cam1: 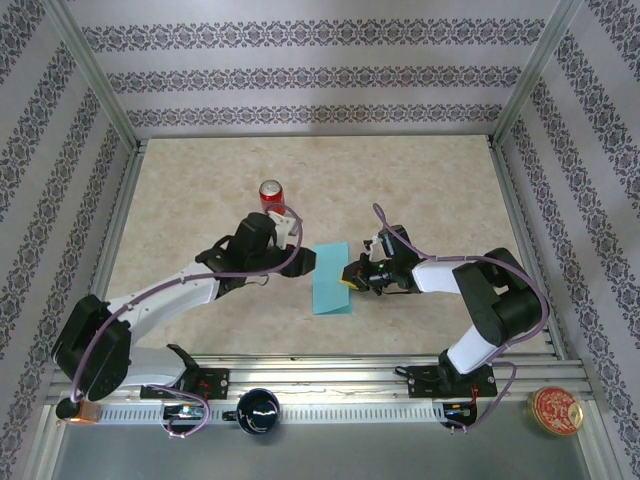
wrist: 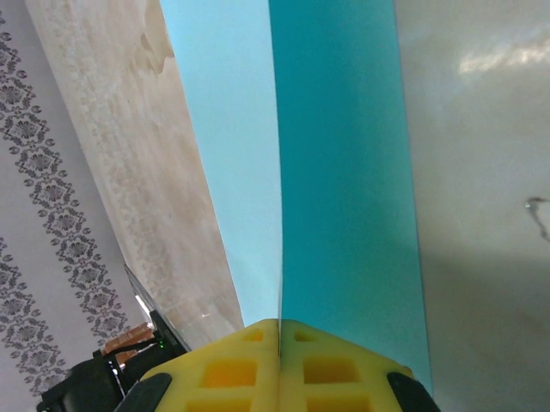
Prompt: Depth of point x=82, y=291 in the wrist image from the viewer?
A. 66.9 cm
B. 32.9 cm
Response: A.

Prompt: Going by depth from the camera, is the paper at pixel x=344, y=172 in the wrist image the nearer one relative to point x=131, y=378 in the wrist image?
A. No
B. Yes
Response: B.

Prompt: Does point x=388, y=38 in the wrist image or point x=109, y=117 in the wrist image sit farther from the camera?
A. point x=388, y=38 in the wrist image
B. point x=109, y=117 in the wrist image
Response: B.

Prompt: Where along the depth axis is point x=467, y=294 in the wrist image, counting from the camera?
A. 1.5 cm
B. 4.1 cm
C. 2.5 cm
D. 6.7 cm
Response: D.

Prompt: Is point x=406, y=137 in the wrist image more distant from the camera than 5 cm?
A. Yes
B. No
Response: A.

